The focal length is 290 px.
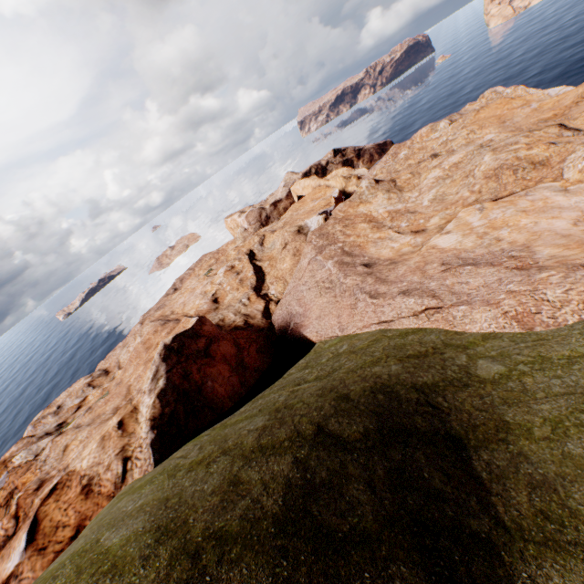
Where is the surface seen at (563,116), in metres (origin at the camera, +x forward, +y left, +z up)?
(30.55, -28.40, 18.38)

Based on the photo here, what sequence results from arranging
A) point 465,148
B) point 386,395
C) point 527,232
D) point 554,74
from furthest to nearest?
1. point 554,74
2. point 465,148
3. point 527,232
4. point 386,395

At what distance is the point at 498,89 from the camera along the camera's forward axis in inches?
2159

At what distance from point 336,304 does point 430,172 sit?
22529mm

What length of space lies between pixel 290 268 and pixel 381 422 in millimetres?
30570

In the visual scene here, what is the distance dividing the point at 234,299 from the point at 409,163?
113 ft

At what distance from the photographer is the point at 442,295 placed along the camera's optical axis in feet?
63.7

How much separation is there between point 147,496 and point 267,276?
116 ft

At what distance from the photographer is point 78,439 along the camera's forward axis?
1961 cm

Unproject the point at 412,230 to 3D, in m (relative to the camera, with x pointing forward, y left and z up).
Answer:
(29.67, -12.29, 6.26)

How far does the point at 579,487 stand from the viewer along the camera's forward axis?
8070mm

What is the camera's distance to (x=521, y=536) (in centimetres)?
728

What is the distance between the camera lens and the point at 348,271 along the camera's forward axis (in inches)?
1104

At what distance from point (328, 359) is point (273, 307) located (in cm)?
1747

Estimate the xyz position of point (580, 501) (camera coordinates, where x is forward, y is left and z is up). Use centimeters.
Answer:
(778, -769, -558)

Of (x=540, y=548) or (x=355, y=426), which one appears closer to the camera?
(x=540, y=548)

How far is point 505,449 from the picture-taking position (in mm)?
9570

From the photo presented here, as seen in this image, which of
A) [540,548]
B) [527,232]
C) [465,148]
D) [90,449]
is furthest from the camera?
[465,148]

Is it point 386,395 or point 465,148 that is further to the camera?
point 465,148

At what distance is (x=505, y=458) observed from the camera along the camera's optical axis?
9.25 m

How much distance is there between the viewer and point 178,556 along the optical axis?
6809 millimetres

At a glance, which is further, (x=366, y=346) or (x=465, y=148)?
(x=465, y=148)

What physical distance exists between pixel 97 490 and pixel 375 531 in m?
14.3
